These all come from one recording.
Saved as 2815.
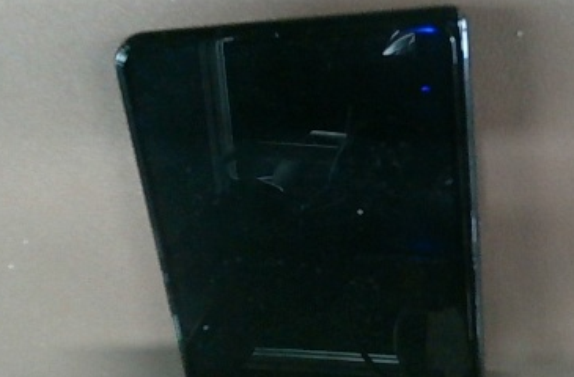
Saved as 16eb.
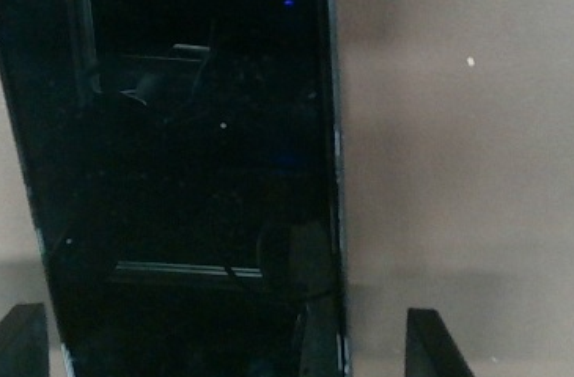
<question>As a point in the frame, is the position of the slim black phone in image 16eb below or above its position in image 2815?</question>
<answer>above</answer>
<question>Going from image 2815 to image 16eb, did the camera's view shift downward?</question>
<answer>yes</answer>
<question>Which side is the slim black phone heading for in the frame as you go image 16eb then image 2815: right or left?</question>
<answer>right</answer>
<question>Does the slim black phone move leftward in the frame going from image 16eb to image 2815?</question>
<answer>no</answer>
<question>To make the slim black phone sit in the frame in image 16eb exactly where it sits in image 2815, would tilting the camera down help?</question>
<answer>no</answer>
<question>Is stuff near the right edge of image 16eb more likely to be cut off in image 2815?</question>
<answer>yes</answer>
